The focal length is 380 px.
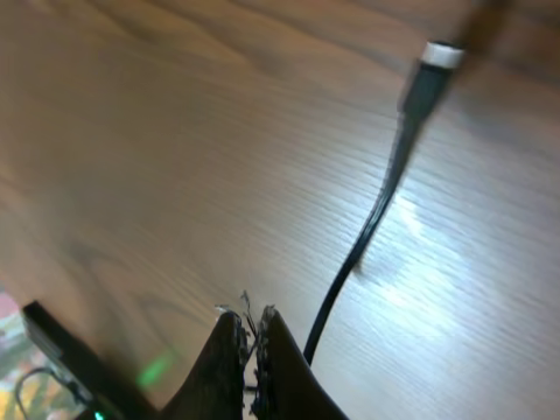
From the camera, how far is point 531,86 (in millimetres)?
120

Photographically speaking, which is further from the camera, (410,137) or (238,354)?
(410,137)

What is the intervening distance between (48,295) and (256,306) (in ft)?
1.171

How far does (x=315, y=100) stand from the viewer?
15.8cm

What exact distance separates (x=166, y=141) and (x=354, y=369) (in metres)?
0.165

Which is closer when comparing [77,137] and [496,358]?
[496,358]

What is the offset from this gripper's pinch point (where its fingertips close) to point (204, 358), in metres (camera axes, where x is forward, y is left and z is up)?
(-0.026, 0.005, 0.007)

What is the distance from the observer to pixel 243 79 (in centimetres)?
17.3

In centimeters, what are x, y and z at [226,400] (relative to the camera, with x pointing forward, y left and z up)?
(5.6, 0.8, -2.9)

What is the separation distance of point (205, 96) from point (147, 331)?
232mm

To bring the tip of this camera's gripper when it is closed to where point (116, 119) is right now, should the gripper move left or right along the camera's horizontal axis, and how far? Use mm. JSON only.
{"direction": "left", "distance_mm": 97}

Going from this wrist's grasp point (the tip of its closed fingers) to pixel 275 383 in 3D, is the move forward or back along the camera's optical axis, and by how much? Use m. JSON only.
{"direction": "back", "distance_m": 0.033}

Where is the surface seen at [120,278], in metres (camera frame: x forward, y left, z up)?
(0.318, 0.139, -0.060)

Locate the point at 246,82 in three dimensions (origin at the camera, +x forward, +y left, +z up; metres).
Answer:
(0.172, 0.016, 0.059)

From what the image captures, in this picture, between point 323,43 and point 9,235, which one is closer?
point 323,43

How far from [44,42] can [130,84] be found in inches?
3.65

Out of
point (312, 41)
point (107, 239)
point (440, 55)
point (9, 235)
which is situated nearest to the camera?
point (440, 55)

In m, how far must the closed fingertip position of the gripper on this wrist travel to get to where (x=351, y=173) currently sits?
0.093

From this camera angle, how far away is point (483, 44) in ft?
0.400

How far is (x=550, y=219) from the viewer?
0.430ft

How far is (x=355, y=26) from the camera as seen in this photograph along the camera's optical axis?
13.9cm

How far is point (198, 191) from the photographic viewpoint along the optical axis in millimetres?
219

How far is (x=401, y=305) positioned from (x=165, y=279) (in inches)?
6.88

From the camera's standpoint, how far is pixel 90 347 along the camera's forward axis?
16.96 inches

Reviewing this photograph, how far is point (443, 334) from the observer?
169mm

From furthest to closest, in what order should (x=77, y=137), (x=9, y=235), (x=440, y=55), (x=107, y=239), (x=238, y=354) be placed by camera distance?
1. (x=9, y=235)
2. (x=107, y=239)
3. (x=77, y=137)
4. (x=440, y=55)
5. (x=238, y=354)

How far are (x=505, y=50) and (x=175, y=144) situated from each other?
0.160 metres
